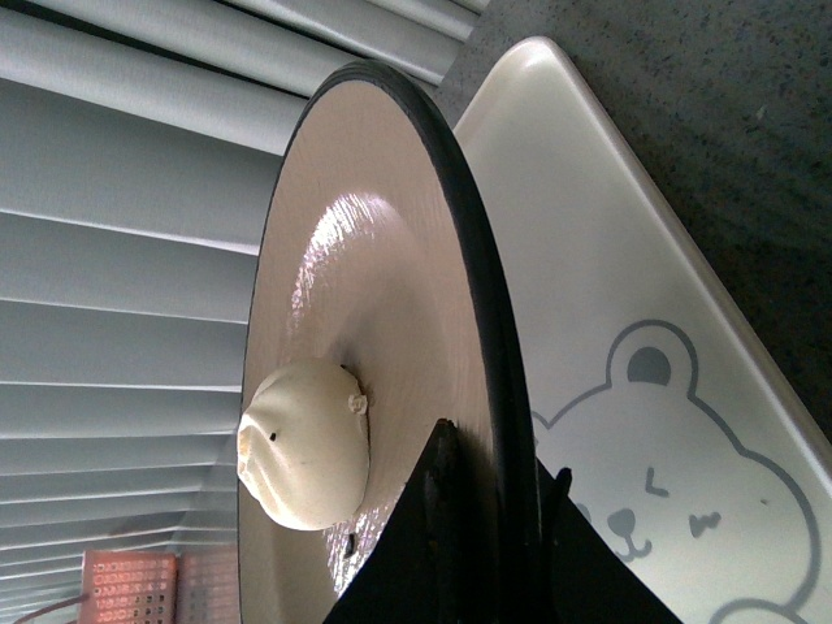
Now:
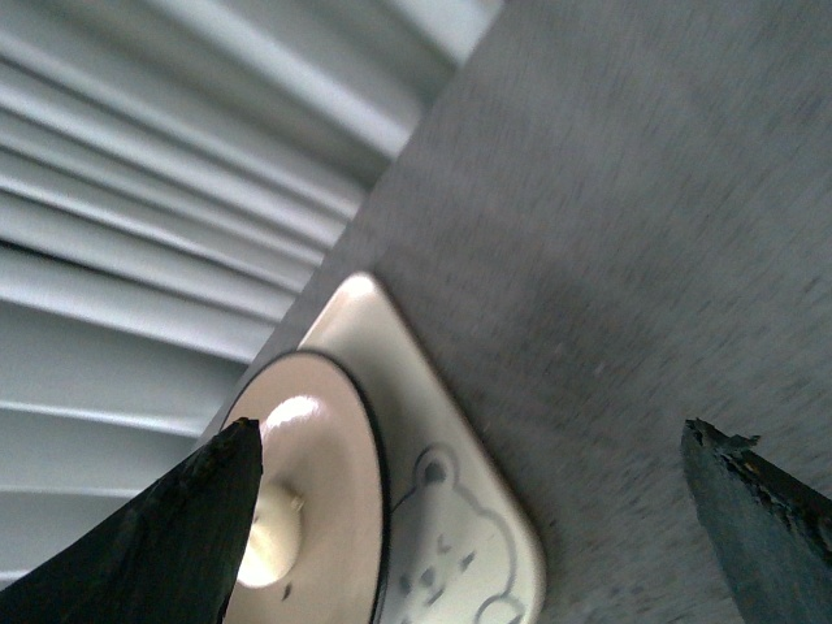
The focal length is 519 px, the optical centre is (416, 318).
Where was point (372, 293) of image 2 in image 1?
[549, 63]
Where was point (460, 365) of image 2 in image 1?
[723, 178]
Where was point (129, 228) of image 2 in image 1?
out of view
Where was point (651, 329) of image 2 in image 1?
out of view
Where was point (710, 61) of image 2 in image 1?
out of view
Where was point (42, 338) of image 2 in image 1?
[138, 154]
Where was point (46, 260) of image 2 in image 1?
[107, 41]
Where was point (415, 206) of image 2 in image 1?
out of view
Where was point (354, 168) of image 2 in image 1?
out of view
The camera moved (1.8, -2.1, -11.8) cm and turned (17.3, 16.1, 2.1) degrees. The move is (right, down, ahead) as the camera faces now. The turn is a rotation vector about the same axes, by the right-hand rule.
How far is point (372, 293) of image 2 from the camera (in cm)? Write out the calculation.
Match in image 1: (549, 63)
Lens distortion: small
Corrected for the turn = (549, 63) rotated by (-17.3, -16.1, -2.1) degrees = (389, 240)
Disparity in y = 240 − 293 = -53 px
Pixels from centre = 240 − 318 = -78 px
Depth = (focal length × move down − pixels from centre × move ahead) / disparity = (519 × (-2.1) − (-78) × (-11.8)) / (-53) = (-1089.9 − 920.4) / (-53) = -2010.3 / (-53) = 37.9 cm
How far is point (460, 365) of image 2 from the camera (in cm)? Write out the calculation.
Match in image 1: (723, 178)
Lens distortion: small
Corrected for the turn = (723, 178) rotated by (-17.3, -16.1, -2.1) degrees = (541, 338)
Disparity in x = 541 − 460 = 81 px
Pixels from centre = 541 − 416 = 125 px
Depth = (focal length × move right − pixels from centre × move ahead) / disparity = (519 × 1.8 − 125 × (-11.8)) / 81 = (934.2 − (-1475)) / 81 = 2409.2 / 81 = 29.7 cm
